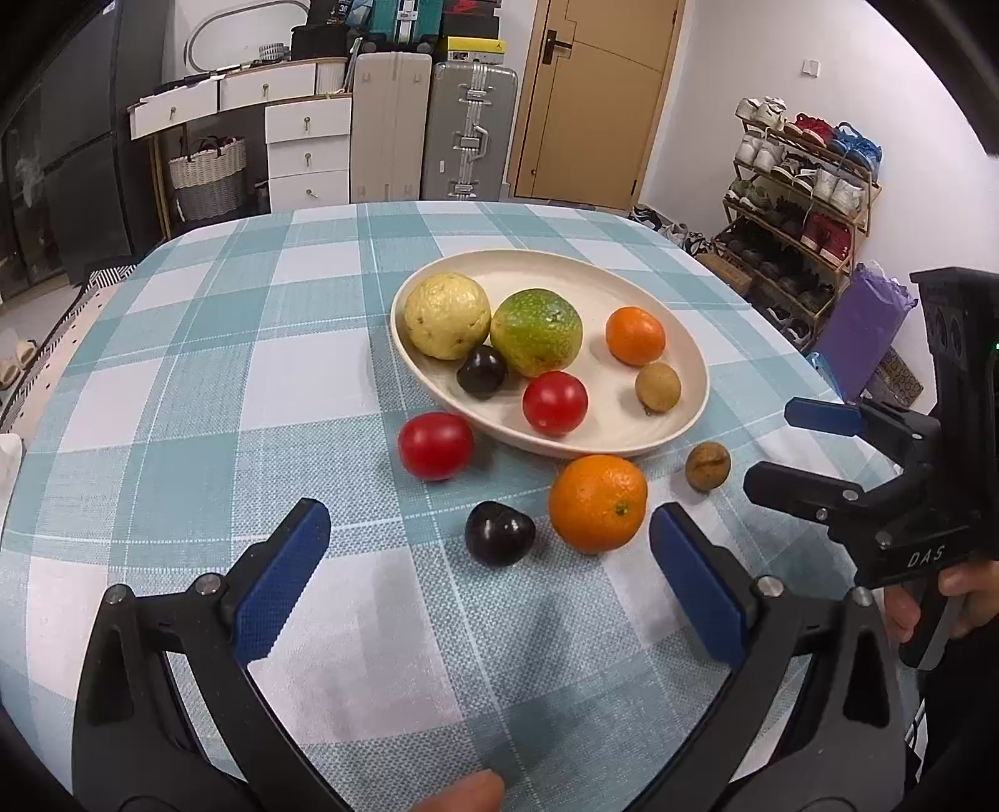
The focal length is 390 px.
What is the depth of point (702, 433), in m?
0.21
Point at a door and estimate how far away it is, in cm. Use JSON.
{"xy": [600, 94], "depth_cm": 163.1}
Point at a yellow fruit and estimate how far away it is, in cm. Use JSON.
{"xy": [447, 316], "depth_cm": 18.5}
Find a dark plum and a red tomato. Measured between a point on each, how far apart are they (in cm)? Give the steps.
Dark plum: pixel (481, 372), depth: about 18.8 cm
Red tomato: pixel (554, 403), depth: about 17.2 cm
Offset in the image plane: about 3.6 cm
Depth offset = 18.8 - 17.2 = 1.6 cm
Distance = sqrt(offset in the image plane^2 + depth offset^2) = sqrt(3.6^2 + 1.6^2) = 3.9 cm
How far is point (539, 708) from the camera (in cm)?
10.0
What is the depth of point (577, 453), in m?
0.15
